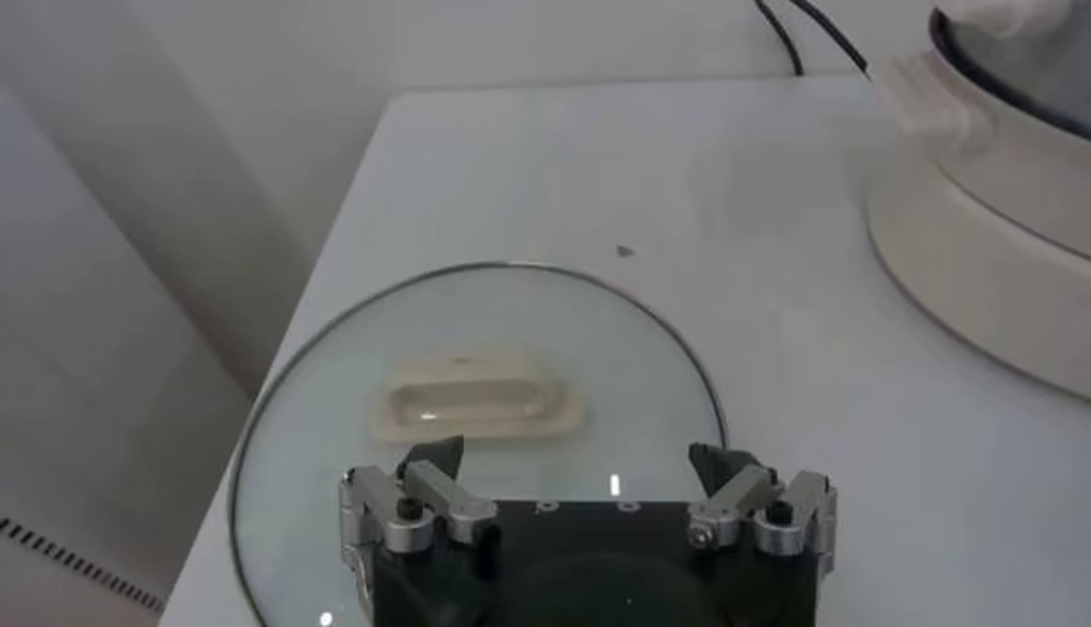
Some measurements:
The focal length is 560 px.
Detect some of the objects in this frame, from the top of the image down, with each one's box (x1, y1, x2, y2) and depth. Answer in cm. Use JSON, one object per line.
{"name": "glass pot lid", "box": [931, 2, 1091, 140], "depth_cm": 27.0}
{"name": "glass pot lid", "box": [228, 264, 726, 625], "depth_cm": 31.6}

